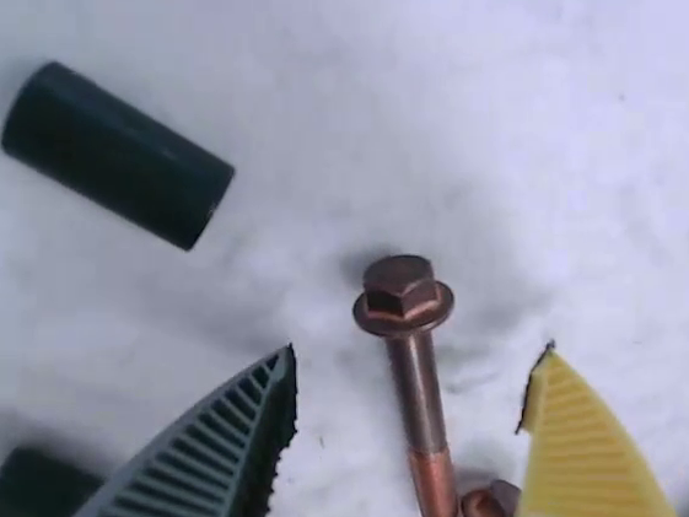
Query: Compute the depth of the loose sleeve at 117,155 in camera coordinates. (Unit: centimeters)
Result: Depth: 10.4cm.
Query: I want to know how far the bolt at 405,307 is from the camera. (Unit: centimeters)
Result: Depth: 11.8cm.
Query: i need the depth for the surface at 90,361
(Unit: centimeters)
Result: About 13.0cm.
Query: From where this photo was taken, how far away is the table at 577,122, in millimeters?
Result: I'd say 124mm.
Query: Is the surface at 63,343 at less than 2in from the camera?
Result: no
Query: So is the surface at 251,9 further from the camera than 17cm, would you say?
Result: no
